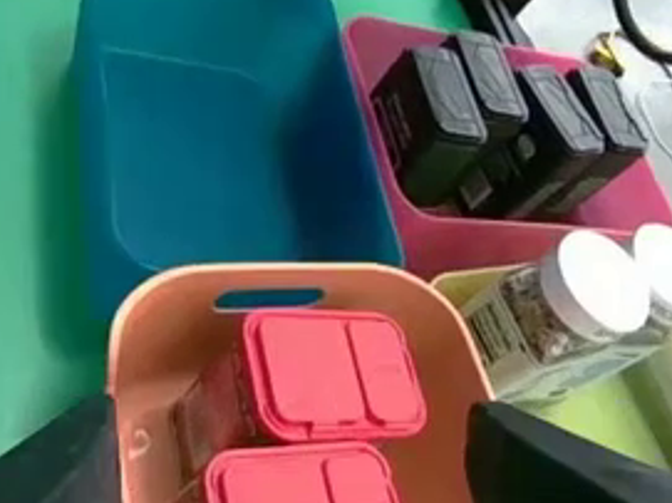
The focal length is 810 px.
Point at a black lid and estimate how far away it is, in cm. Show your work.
Location: (596, 83)
Opposite edges: (584, 67), (639, 153)
Apparent size = sqrt((639 - 584)^2 + (153 - 67)^2) = 102 px
Physical size ≈ 5.7 cm
Distance from the camera = focal length * physical size / apparent size = 810 * 5.7 / 102 = 45.3 cm
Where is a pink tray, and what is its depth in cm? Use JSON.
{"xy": [447, 241], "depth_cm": 37.1}
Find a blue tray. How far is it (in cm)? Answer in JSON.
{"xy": [226, 154], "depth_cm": 42.8}
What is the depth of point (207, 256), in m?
0.392
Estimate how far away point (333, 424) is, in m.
0.267
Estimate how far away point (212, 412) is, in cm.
29.6
